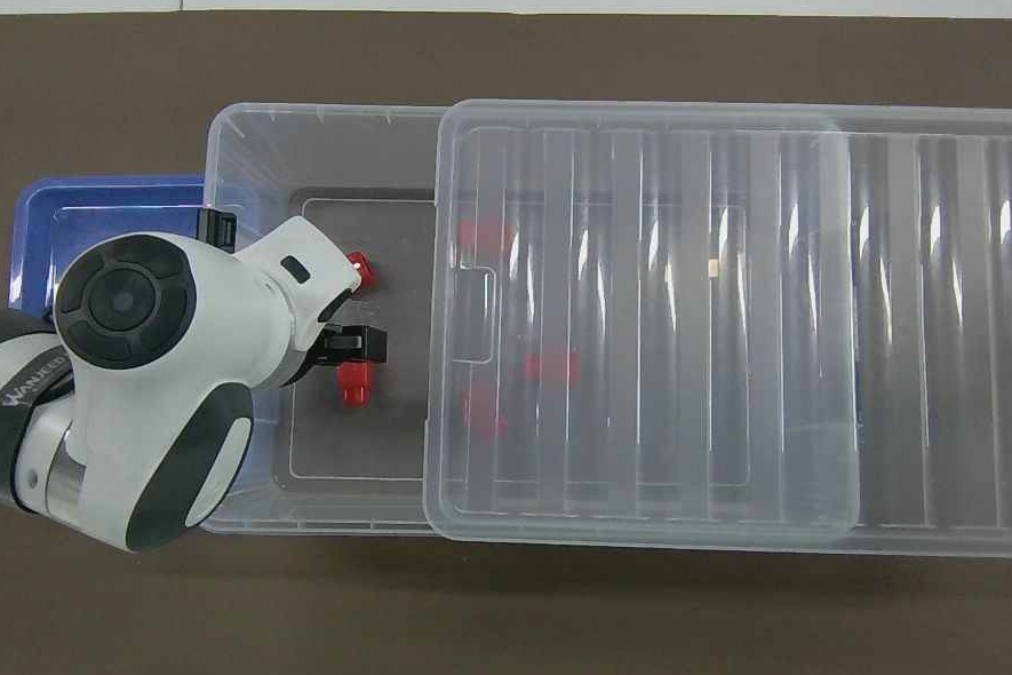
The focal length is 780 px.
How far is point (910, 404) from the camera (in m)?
0.672
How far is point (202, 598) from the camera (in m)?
0.821
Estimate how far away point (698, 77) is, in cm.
88.9
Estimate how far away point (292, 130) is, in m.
0.882
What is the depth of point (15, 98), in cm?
88.9
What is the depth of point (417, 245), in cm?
87.2
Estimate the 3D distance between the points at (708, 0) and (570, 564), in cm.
65.7
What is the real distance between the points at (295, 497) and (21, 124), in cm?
52.6
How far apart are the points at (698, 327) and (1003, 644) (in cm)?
50.1
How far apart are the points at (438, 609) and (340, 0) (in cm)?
69.2
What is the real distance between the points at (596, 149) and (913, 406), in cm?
35.4
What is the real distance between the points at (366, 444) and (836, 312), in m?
0.487
